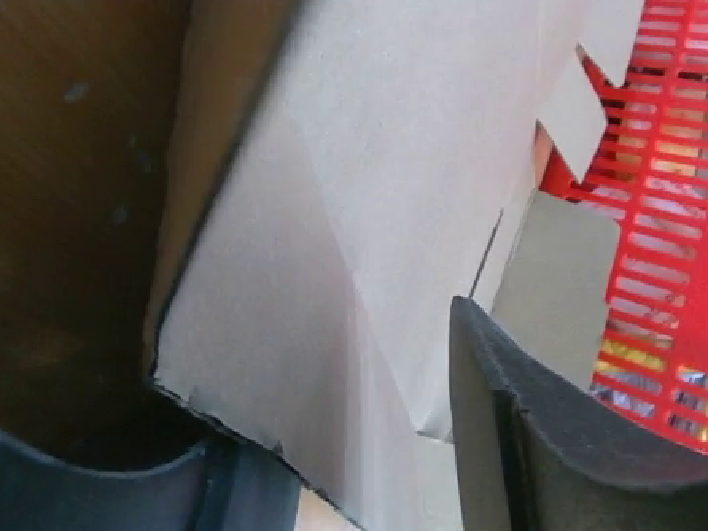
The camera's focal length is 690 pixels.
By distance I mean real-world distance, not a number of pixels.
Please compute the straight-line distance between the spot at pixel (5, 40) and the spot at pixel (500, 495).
7.0 centimetres
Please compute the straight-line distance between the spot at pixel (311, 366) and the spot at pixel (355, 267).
4.6 centimetres
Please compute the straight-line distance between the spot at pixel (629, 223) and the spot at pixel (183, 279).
42.4 centimetres
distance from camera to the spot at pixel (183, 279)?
8.8 centimetres
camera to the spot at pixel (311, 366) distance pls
12.9 centimetres
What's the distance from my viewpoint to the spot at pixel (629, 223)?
45.7 centimetres
